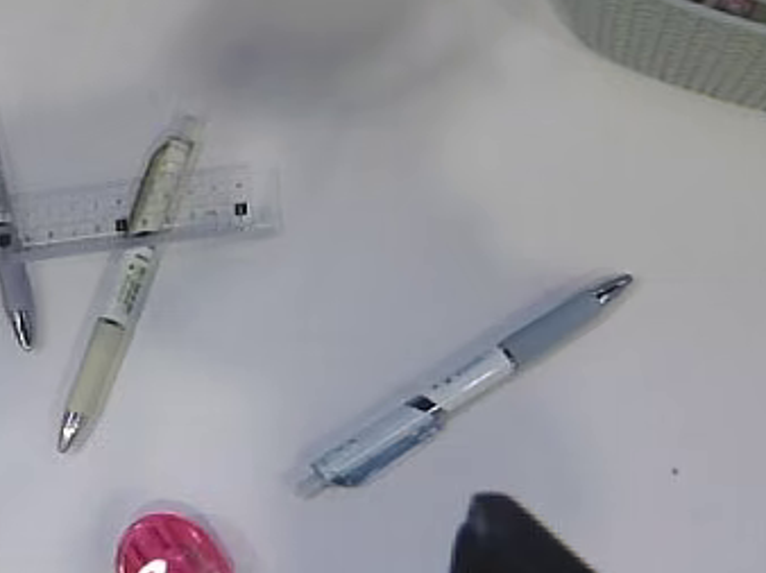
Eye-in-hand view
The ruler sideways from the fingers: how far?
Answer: Right by 14mm.
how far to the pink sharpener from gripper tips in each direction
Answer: Left by 9mm, then down by 186mm, then forward by 228mm.
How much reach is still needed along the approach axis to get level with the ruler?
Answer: 330mm.
